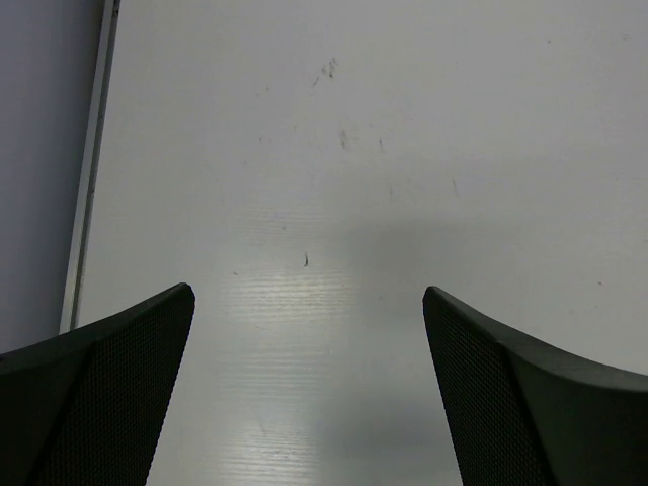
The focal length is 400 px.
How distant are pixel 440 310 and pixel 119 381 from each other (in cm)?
9.5

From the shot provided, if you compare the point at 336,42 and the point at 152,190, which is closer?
the point at 152,190

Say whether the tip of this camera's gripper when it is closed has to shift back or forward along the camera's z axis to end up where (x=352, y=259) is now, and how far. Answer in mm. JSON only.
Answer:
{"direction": "forward", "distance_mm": 232}

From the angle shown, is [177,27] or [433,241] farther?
[177,27]

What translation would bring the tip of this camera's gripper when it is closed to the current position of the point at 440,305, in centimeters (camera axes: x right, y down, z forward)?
(4.4, 0.2, -2.0)

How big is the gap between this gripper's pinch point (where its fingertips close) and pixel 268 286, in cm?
23.4

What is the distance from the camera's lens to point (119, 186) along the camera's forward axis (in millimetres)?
408

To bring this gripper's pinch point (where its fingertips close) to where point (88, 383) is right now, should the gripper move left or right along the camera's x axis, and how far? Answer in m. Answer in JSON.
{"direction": "left", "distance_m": 0.044}

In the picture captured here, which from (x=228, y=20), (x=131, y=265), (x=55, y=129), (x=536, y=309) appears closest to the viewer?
(x=536, y=309)

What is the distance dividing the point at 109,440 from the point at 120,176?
37.6 cm

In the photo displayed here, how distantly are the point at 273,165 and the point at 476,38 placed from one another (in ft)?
0.877

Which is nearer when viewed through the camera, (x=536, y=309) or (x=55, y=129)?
(x=536, y=309)

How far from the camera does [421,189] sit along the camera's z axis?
396 millimetres

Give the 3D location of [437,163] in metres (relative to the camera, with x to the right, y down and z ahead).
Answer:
(0.117, -0.083, 0.402)

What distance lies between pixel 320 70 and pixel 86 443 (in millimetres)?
424

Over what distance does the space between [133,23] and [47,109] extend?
0.474 ft

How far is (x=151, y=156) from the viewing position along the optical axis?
415 millimetres

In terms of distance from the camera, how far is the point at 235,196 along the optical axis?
1.316ft

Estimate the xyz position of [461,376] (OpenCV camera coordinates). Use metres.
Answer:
(0.038, 0.036, 0.109)

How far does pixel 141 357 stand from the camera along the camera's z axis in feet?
0.350

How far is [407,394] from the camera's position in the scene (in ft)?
1.149

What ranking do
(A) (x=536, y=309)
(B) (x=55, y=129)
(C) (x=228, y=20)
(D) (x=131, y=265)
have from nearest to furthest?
(A) (x=536, y=309)
(D) (x=131, y=265)
(B) (x=55, y=129)
(C) (x=228, y=20)

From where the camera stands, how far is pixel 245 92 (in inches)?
16.92

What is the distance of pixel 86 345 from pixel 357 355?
11.71 inches

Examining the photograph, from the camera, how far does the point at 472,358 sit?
0.100 m

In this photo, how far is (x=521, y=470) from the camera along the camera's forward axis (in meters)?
0.077

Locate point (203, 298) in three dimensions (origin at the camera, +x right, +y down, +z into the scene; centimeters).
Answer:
(-11.4, 5.0, 37.8)
